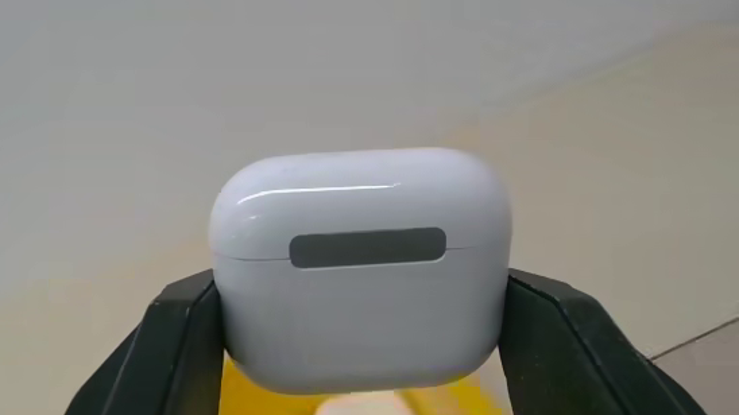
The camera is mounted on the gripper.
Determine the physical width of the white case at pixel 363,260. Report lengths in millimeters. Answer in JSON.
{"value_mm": 47}
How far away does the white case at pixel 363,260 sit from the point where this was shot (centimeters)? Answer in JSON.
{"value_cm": 8.2}
